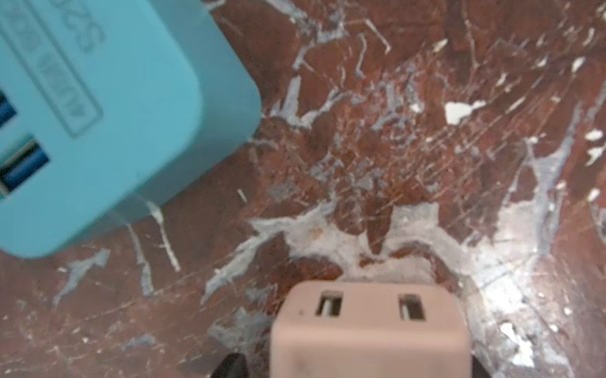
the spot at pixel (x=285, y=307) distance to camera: 83mm
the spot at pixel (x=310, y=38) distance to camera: 89mm
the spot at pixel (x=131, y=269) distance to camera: 109mm
